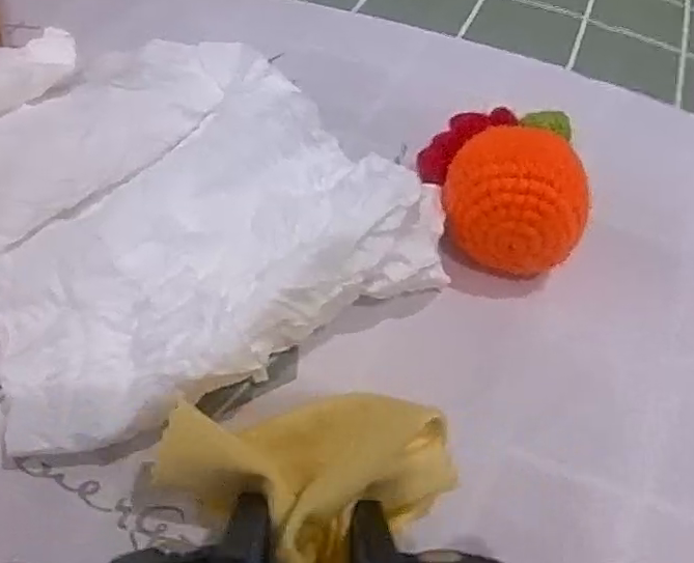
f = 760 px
pixel x=341, y=427 further from lens than pixel x=441, y=162
Answer: no
Straight-line distance, pixel x=441, y=162 to pixel x=133, y=398, in inches? Roughly is fine. Leave out the unit.
Answer: 4
Estimate, in the real 3D scene, the distance from pixel x=30, y=177 to pixel x=341, y=427. Answer in inches. Roughly is fine. Leave out the unit.
Answer: 5
Guess how far pixel x=133, y=398 is from the lens. Answer in inches. Roughly is fine. Leave out the unit.
Answer: 7
What distance separates pixel x=30, y=177 from the camera, in inches? Roughly is fine. Leave out the unit.
Answer: 8
Depth of pixel x=442, y=13 from the viewer, in inches? Roughly is fine. Leave out the unit.
Answer: 13
quick q: pixel x=411, y=129 under 19 inches from the cam?
Answer: yes
